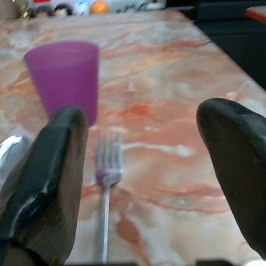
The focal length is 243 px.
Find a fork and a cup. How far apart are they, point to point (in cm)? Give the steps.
Fork: at (106, 187), depth ≈ 19.6 cm
Cup: at (64, 77), depth ≈ 21.4 cm
Offset in the image plane ≈ 9.9 cm
Depth offset = 21.4 − 19.6 = 1.8 cm
Total distance = √(offset in the image plane² + depth offset²) = √(9.9² + 1.8²) = 10.1 cm
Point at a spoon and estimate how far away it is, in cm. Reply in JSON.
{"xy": [6, 163], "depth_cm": 20.6}
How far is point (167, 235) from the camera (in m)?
0.161
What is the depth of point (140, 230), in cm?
16.5
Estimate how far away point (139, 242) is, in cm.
15.8
